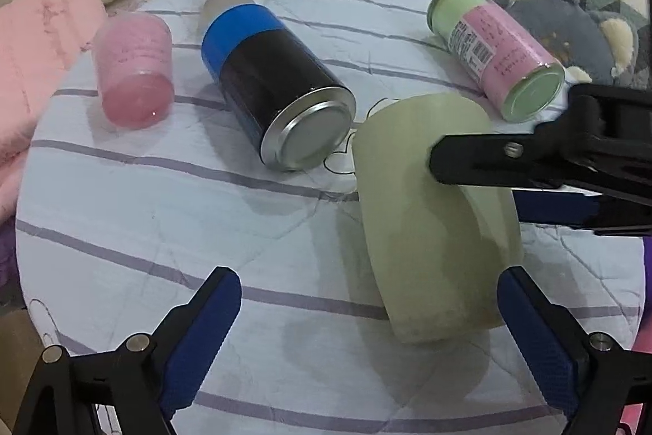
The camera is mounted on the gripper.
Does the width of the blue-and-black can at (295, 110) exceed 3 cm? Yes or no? yes
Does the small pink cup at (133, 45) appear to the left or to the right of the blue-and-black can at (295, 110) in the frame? left
